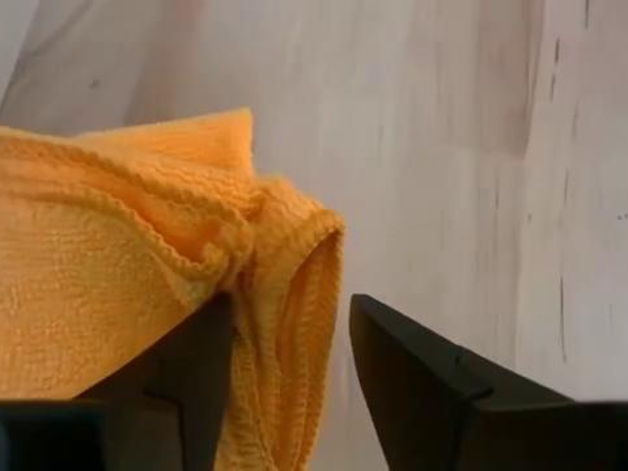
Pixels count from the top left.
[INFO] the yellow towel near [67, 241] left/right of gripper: left
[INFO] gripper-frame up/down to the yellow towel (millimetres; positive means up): 9
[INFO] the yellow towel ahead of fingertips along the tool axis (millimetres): 27
